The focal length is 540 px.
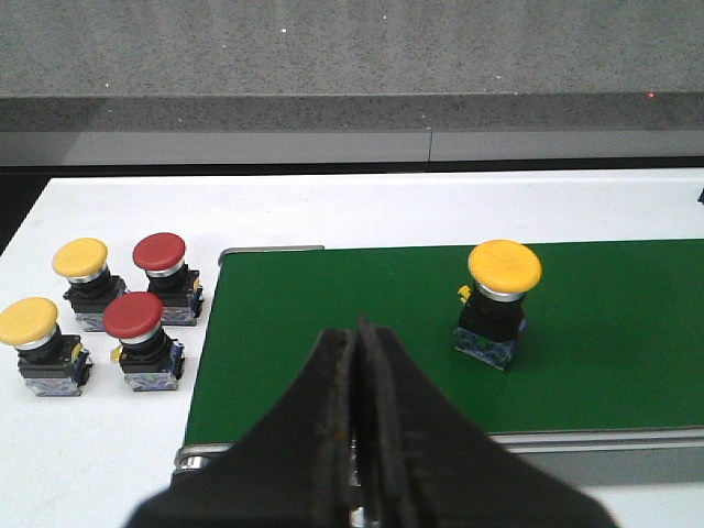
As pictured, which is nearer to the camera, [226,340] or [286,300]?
[226,340]

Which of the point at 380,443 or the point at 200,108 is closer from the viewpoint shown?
the point at 380,443

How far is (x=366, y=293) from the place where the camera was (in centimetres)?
37.2

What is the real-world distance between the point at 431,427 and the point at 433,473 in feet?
0.04

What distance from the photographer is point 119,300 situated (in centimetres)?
36.3

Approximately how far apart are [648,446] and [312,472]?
306mm

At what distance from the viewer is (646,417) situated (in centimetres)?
30.2

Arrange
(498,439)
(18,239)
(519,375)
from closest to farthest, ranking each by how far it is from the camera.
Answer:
(498,439) → (519,375) → (18,239)

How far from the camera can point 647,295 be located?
365 millimetres

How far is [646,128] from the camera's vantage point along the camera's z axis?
0.55 metres

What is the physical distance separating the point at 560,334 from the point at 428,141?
280 mm

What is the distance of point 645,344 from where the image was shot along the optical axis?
336mm

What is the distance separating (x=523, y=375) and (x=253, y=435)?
0.28m

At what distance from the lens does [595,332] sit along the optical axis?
34.3 centimetres

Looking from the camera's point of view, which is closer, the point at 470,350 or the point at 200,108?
the point at 470,350

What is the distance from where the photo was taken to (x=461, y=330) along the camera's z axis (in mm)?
324

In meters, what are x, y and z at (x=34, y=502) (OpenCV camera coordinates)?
(-0.199, 0.164, 0.339)

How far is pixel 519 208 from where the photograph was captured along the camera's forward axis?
538mm

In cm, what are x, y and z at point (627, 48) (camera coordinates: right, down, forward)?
(29.1, -20.2, 57.6)

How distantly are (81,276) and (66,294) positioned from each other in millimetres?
38

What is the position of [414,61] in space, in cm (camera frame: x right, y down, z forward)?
(6.4, -18.7, 56.7)

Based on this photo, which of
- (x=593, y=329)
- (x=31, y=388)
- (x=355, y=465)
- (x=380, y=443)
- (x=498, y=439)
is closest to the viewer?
(x=380, y=443)

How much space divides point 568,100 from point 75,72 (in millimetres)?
495
